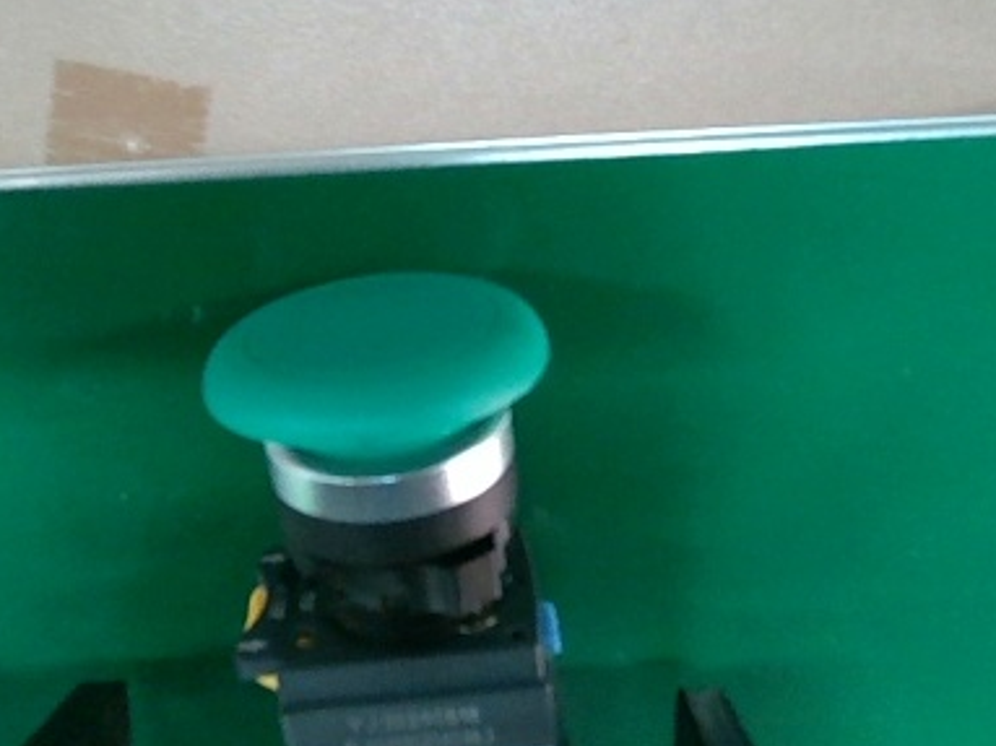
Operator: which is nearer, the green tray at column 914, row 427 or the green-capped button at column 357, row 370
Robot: Between the green tray at column 914, row 427 and the green-capped button at column 357, row 370, the one closer to the camera is the green-capped button.
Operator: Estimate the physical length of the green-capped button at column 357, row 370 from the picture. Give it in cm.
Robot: The length of the green-capped button at column 357, row 370 is about 4.1 centimeters.
